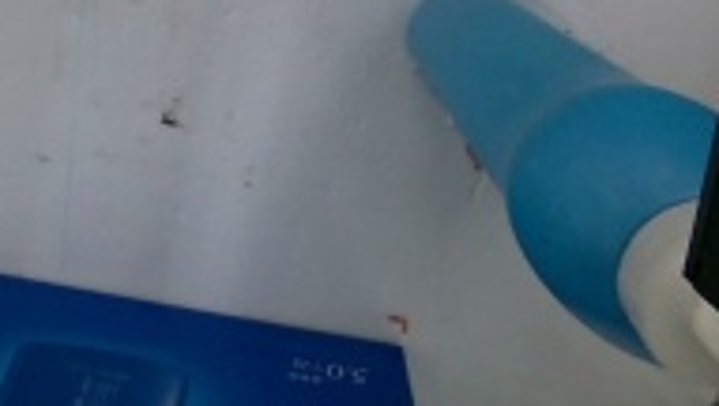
Taking depth into account, the point at (318,182) and the point at (99,347) are 0.112 m apart.
The estimated depth of the point at (310,370) from the camera is 0.350 m.
The point at (555,212) lies at roughly 0.179 m from the camera.
The segment joining the point at (555,212) and the point at (513,69) has a length of 0.052 m.
Between the point at (107,73) and the point at (513,69), the one lying at greater depth is the point at (107,73).
